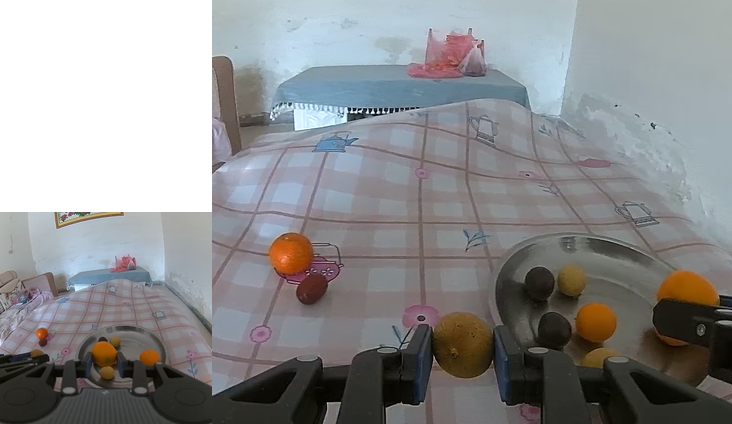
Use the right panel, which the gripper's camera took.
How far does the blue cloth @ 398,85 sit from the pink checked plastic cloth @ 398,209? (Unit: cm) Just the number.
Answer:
142.1
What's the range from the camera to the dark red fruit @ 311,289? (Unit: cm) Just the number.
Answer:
26.7
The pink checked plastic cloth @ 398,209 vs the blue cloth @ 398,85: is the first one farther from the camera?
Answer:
no
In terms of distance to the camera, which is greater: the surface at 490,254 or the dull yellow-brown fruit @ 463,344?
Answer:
surface at 490,254
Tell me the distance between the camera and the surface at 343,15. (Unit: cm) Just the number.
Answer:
205.3
